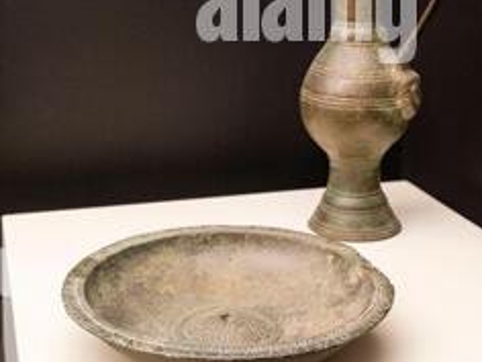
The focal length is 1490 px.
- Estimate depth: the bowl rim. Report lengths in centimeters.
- From the look of it, the bowl rim is 97.6 centimeters from the camera.
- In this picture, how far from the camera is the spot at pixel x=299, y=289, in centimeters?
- The camera sees the spot at pixel x=299, y=289 at a depth of 112.9 centimeters.
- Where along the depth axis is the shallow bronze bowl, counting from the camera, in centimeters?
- The estimated depth of the shallow bronze bowl from the camera is 113.6 centimeters.
